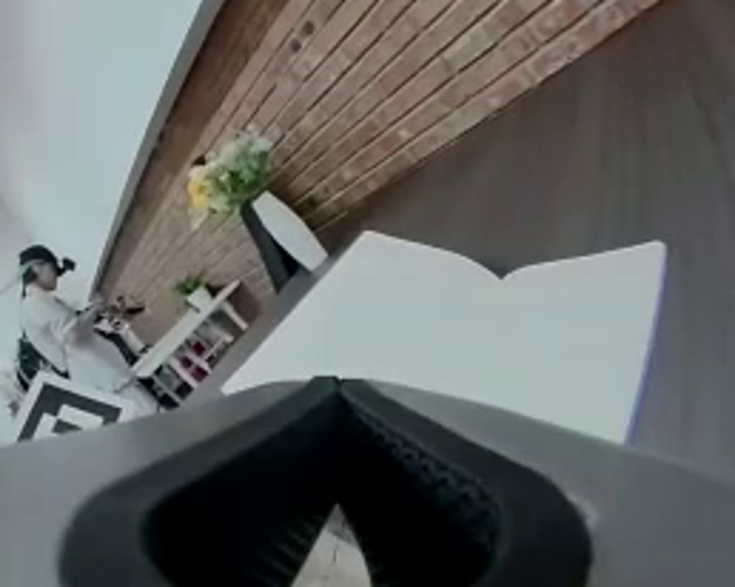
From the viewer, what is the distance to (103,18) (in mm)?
968

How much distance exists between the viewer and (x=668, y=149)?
12.22 inches

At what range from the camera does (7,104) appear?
1.807 m

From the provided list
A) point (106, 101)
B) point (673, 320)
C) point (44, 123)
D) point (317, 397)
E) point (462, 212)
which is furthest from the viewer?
point (44, 123)

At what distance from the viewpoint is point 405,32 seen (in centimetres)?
76.8

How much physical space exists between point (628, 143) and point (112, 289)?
3.705m

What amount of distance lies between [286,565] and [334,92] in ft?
3.358

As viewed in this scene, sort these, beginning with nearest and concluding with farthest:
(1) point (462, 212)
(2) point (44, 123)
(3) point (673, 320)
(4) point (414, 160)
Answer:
(3) point (673, 320)
(1) point (462, 212)
(4) point (414, 160)
(2) point (44, 123)

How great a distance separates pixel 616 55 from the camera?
525mm

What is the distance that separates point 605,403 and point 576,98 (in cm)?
49.5

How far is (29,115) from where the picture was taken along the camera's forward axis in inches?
67.66

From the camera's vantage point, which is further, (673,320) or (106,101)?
(106,101)

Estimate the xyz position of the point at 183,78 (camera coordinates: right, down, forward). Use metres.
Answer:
(-0.546, -0.610, 1.089)

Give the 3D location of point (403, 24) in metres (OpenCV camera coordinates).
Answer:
(0.080, -0.535, 0.755)

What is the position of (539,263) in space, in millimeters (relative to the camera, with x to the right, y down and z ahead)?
(143, -21, 352)

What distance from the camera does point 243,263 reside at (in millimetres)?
1803

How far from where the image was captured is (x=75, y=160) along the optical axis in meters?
1.740

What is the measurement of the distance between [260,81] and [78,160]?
1272 mm

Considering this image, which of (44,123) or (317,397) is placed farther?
(44,123)

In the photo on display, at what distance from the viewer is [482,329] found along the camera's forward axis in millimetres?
343

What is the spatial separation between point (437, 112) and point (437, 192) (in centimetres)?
26.7

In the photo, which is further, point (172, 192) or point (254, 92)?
point (172, 192)

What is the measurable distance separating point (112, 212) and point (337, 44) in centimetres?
158.3
